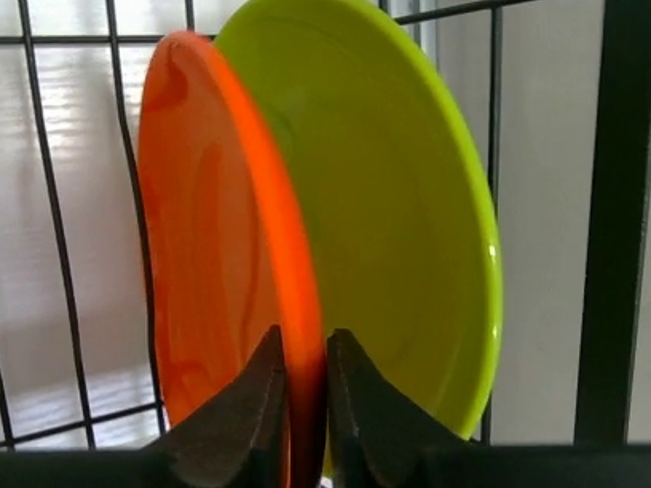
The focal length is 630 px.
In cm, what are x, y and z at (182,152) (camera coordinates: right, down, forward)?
(-4.4, -2.8, 19.2)

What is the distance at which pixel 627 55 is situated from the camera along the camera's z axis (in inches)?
5.47

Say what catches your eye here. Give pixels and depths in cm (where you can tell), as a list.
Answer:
- orange-red plate (222, 292): 19.2 cm
- upright lime green plate (390, 212)

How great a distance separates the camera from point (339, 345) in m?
0.127

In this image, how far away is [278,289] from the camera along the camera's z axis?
0.118m

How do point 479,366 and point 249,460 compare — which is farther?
point 479,366

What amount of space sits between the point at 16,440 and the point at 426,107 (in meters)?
0.193

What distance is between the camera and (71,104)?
21.8 cm

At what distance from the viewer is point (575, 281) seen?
0.273 meters

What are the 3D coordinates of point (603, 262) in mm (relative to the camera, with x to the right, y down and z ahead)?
(67, 4, 152)

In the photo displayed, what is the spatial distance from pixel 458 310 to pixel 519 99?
169mm

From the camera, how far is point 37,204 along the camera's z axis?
0.218 metres

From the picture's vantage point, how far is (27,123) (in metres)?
0.212

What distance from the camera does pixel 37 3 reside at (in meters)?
0.207

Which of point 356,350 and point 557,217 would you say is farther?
point 557,217

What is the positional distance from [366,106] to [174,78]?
59 mm

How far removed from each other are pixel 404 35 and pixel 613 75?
0.158ft

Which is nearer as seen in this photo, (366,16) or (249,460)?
(249,460)
